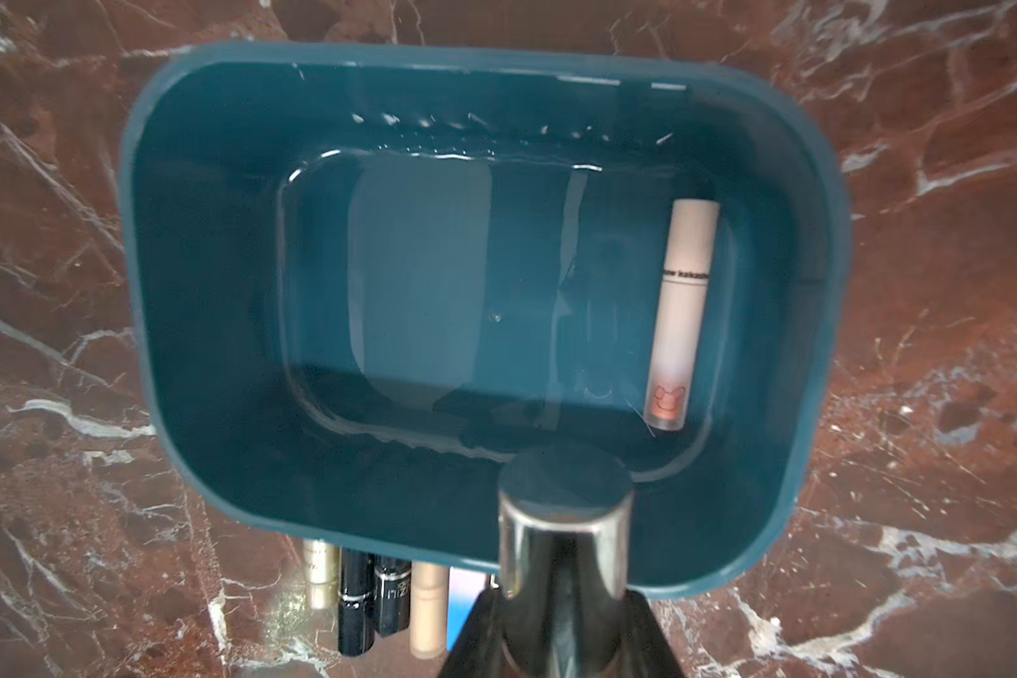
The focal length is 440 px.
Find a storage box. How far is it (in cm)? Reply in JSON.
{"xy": [207, 344], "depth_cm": 18.8}
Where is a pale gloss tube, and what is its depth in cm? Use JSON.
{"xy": [684, 304], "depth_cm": 18.1}
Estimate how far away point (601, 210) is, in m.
0.193
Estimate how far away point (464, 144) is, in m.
0.190
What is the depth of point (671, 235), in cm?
18.1
